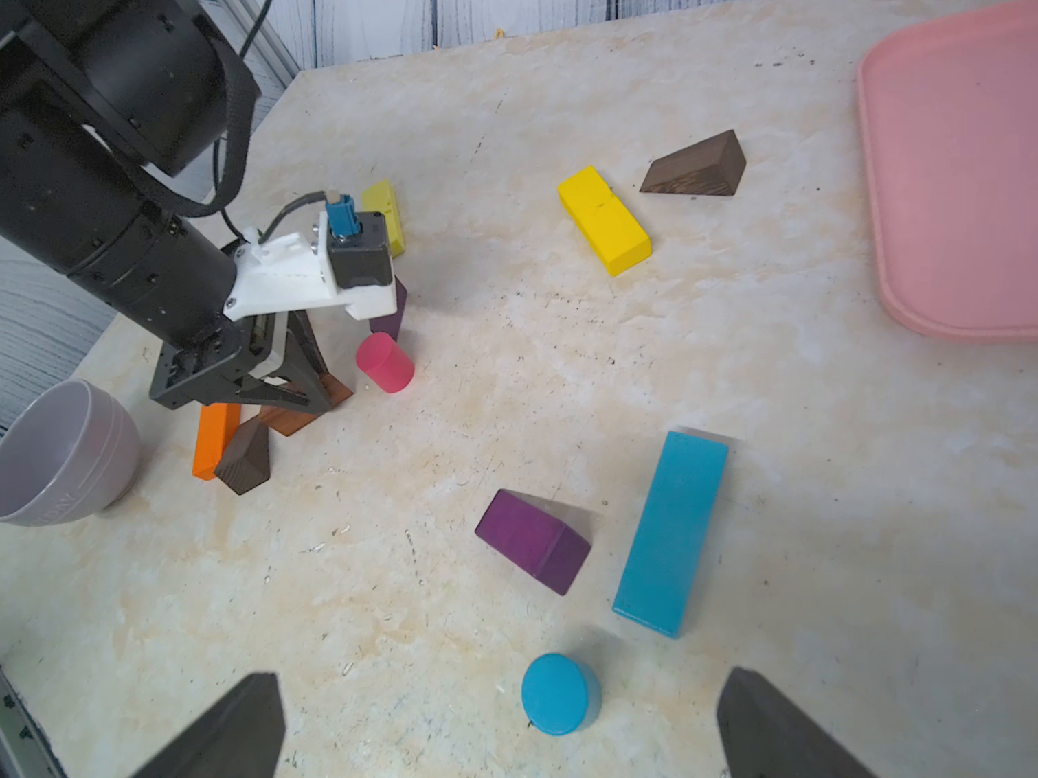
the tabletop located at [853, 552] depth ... 200 mm
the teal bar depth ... 219 mm
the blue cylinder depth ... 193 mm
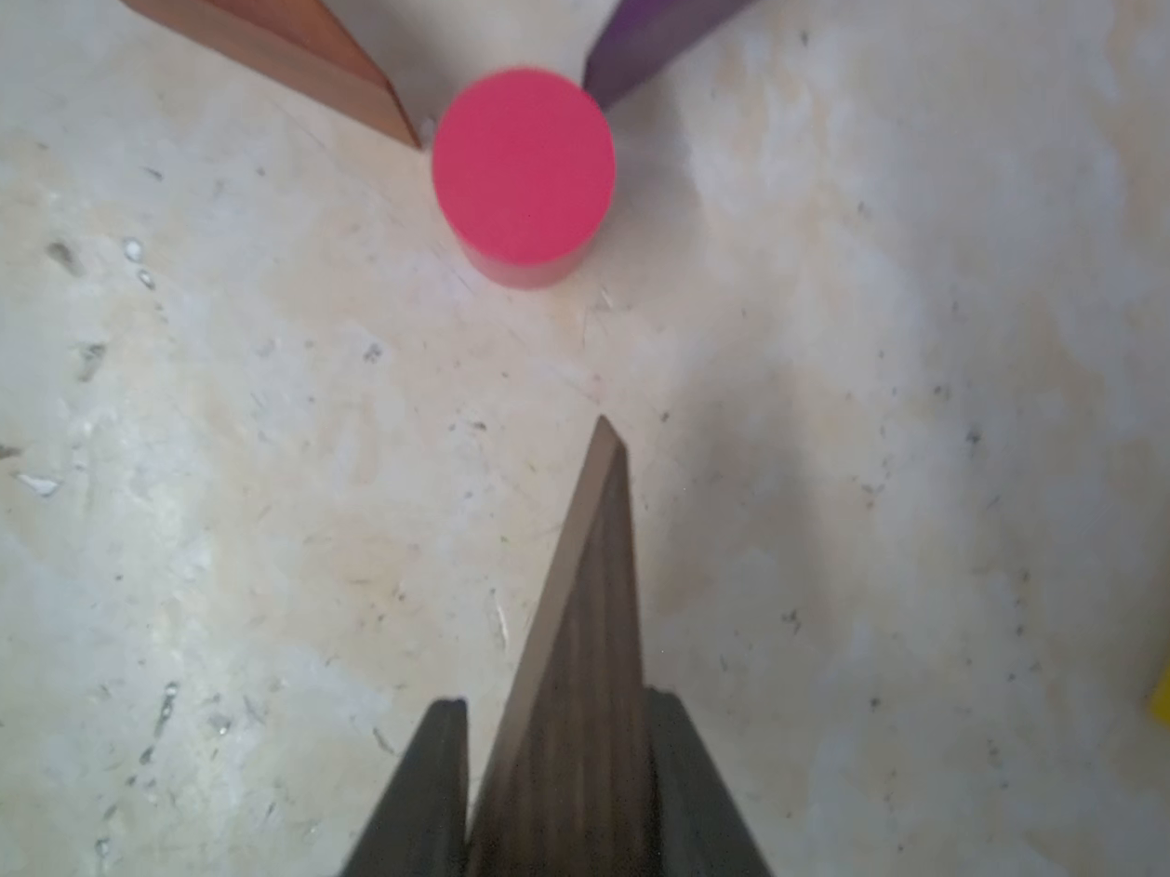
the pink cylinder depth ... 105 mm
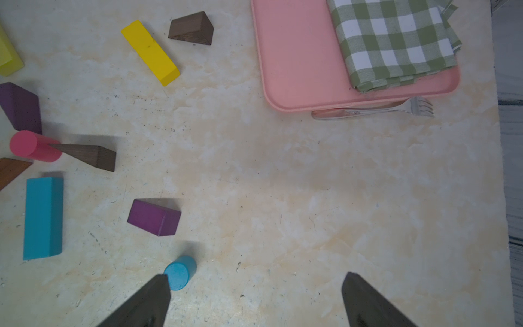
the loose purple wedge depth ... 222 mm
